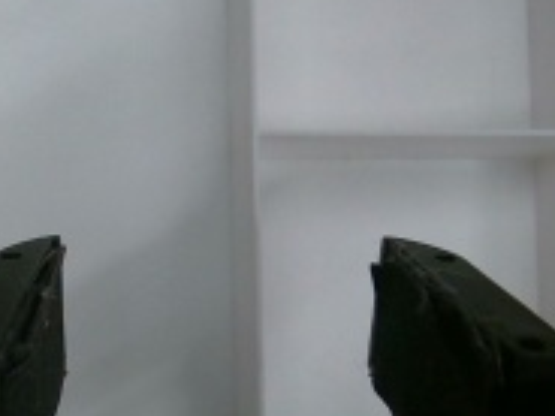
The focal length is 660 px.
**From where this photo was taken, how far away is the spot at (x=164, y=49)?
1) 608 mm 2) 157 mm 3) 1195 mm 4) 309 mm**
2

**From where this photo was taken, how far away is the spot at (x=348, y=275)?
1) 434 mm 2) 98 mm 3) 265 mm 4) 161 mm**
4

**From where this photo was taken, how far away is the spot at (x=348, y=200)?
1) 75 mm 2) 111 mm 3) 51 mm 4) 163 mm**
4

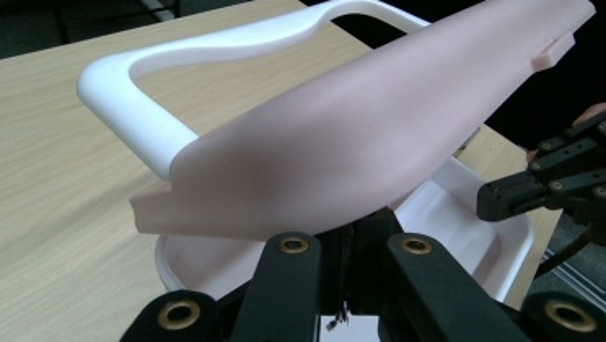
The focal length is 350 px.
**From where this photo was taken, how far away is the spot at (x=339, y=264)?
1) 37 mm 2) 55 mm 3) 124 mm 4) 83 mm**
4

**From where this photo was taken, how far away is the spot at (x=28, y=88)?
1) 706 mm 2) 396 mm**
2

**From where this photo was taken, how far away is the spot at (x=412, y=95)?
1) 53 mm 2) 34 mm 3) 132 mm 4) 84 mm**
4

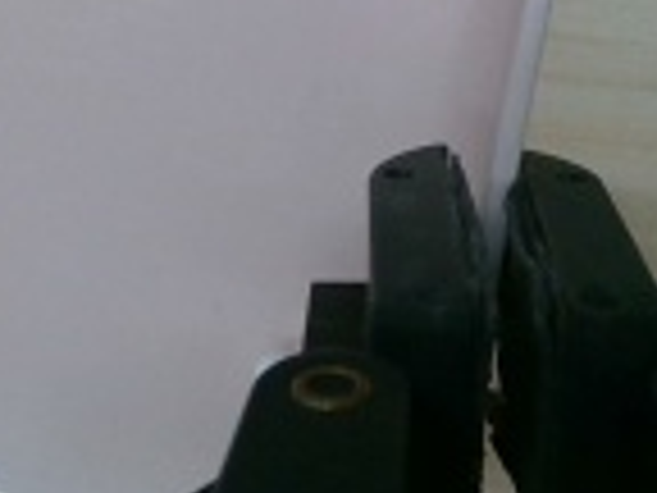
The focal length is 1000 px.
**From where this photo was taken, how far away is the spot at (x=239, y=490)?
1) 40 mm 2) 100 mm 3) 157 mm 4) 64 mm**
4

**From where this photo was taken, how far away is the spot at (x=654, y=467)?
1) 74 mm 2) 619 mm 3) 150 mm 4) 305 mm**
1

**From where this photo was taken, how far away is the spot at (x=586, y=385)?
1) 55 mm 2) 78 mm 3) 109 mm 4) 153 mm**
2

